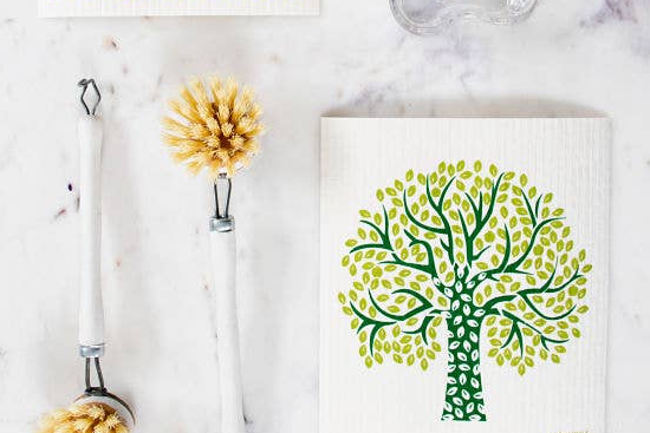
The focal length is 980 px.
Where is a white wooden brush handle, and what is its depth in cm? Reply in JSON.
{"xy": [90, 236], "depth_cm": 57.0}
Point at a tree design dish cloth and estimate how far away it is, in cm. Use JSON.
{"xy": [463, 286], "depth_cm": 57.6}
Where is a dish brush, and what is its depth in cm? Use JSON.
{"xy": [96, 411], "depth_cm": 56.9}
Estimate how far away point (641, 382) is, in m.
0.588
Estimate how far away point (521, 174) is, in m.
0.576
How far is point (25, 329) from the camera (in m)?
0.596
